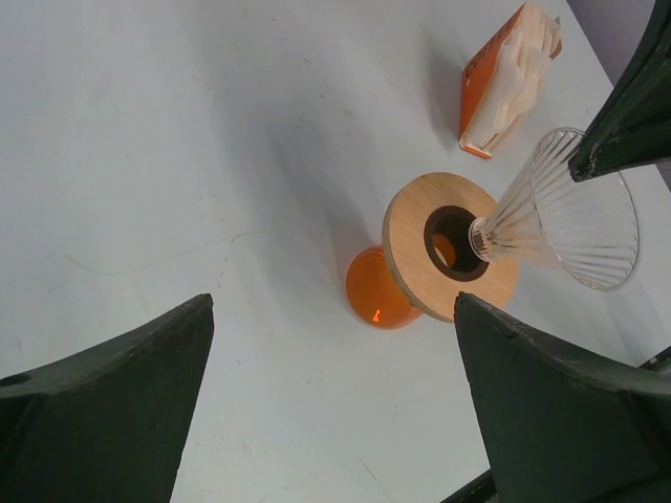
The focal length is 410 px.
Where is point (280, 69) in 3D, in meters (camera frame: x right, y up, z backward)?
(-0.069, 0.217, -0.478)

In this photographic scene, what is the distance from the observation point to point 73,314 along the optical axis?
13.08 inches

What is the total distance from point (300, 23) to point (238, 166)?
0.22m

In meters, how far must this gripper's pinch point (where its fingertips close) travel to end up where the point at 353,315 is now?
0.28

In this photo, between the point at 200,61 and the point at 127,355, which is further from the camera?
the point at 200,61

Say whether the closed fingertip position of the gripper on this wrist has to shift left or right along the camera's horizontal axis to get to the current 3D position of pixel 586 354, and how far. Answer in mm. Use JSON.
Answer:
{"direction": "right", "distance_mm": 57}

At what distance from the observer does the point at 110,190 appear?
14.61 inches

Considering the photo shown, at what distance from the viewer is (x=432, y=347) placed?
44.2cm

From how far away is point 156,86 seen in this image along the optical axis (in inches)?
16.40

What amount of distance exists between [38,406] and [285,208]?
373 millimetres

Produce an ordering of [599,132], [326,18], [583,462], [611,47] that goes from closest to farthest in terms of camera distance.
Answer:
[583,462], [599,132], [326,18], [611,47]

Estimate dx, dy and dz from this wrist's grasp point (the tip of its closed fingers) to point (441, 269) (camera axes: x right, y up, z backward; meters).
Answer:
(0.078, 0.006, -0.154)

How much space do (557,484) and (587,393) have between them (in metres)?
0.03

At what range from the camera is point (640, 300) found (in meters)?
0.59

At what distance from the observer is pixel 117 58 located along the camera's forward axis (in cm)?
41.1

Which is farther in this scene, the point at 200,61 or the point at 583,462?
the point at 200,61

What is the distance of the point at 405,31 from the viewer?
576 mm

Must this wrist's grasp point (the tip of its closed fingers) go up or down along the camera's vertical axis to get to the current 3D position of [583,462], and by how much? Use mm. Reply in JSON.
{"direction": "down", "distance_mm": 20}

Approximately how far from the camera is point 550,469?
3.30 inches

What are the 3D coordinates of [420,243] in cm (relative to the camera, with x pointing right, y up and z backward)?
(6.0, 0.8, -30.3)

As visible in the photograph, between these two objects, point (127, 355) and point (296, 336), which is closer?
point (127, 355)

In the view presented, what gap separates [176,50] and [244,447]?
0.41m

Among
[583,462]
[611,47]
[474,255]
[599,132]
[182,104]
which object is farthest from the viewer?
[611,47]

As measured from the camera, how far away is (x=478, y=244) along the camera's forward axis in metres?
0.31

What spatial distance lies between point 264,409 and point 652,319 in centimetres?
56.8

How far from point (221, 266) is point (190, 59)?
0.771ft

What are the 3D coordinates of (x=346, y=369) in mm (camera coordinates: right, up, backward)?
(7, -112, -401)
